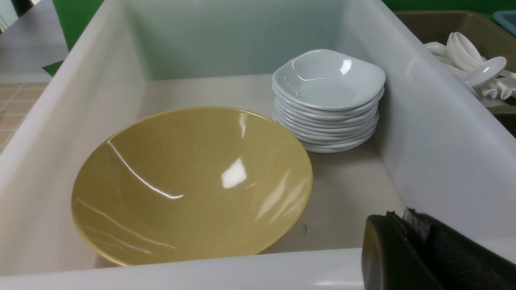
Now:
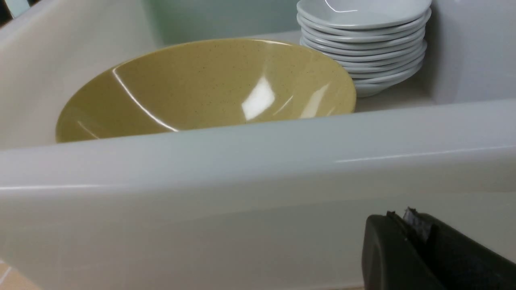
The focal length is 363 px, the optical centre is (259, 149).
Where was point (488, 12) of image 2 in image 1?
[423, 109]
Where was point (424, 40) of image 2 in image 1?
[376, 114]
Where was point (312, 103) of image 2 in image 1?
[280, 177]
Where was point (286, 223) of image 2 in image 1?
out of view
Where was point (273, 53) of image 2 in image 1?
[250, 125]
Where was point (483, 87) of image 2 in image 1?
[417, 166]
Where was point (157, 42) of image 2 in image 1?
[146, 79]
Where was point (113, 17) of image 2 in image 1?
[108, 80]
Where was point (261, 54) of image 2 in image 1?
[239, 125]
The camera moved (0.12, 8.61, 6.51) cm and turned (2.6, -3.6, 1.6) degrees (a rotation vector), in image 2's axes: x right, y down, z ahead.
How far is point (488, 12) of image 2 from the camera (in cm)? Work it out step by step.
In image 1: (423, 109)
Lens distortion: small
With the camera's turn undone = (423, 109) rotated by (-2.6, 3.6, -1.6) degrees = (450, 120)
Shift in y = 120 − 12 = 108 px
Pixels from centre = 120 − 149 = -29 px
Depth = (focal length × move down − pixels from centre × move ahead) ÷ shift = (363 × 8.61 − (-29) × 6.51) ÷ 108 = (3125.43 − (-188.79)) ÷ 108 = 3314.22 ÷ 108 = 30.7 cm
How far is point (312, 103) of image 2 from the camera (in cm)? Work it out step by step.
In image 1: (280, 177)
Lens distortion: small
With the camera's turn undone = (280, 177) rotated by (-2.6, 3.6, -1.6) degrees = (304, 193)
Shift in y = 193 − 103 = 90 px
Pixels from centre = 193 − 149 = 44 px
Depth = (focal length × move down − pixels from centre × move ahead) ÷ shift = (363 × 8.61 − 44 × 6.51) ÷ 90 = (3125.43 − 286.44) ÷ 90 = 2838.99 ÷ 90 = 31.5 cm
